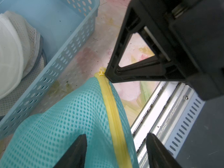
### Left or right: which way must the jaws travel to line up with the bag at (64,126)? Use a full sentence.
The bag at (64,126) lies to the gripper's left.

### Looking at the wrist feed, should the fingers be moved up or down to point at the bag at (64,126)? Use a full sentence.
To point right at the bag at (64,126), the image-frame shift for the gripper is up.

